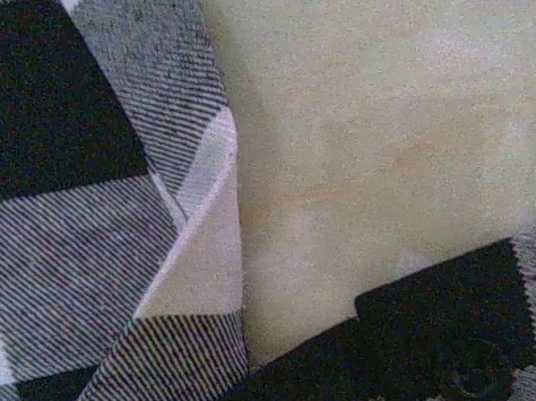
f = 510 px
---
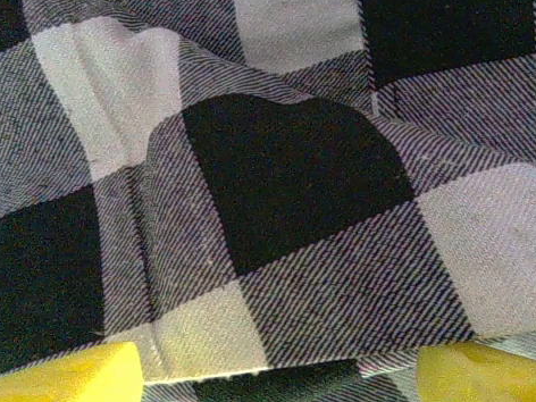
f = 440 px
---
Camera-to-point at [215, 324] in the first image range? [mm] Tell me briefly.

94 mm, roughly.

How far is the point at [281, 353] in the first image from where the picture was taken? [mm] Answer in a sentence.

The depth is 99 mm.

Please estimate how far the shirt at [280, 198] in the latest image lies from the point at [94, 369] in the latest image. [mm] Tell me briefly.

About 49 mm apart.

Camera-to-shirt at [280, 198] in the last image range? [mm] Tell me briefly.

Looks like 98 mm.

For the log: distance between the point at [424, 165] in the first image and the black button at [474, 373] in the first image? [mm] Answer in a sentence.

That's roughly 38 mm.

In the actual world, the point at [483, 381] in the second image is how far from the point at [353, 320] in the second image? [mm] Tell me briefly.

About 26 mm.

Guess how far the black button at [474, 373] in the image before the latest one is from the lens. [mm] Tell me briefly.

88 mm or so.

